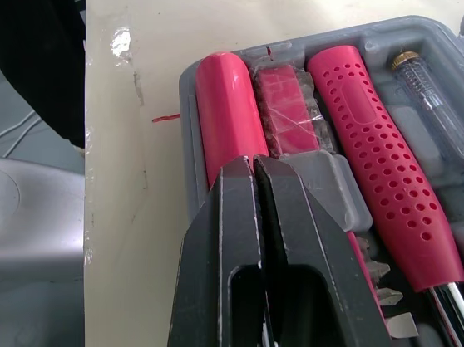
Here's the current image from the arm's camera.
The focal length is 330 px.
The dotted pink grip at x=386, y=173 is roughly 2.0 cm across.
By my estimate, the smooth pink handle at x=227, y=115 is 11.4 cm from the camera.
The object referred to as the dotted pink grip at x=386, y=173 is roughly 9.6 cm long.
The actual distance between the dotted pink grip at x=386, y=173 and the smooth pink handle at x=227, y=115 is close to 5.8 cm.
